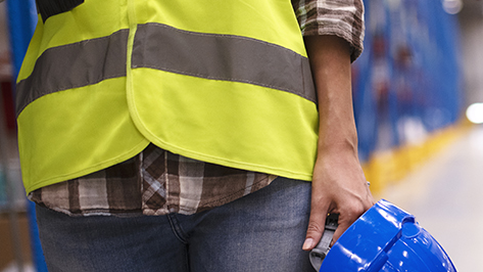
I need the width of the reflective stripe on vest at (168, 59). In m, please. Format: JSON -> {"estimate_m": 0.049}
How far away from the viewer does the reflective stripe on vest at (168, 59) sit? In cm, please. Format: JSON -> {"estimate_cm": 93.6}
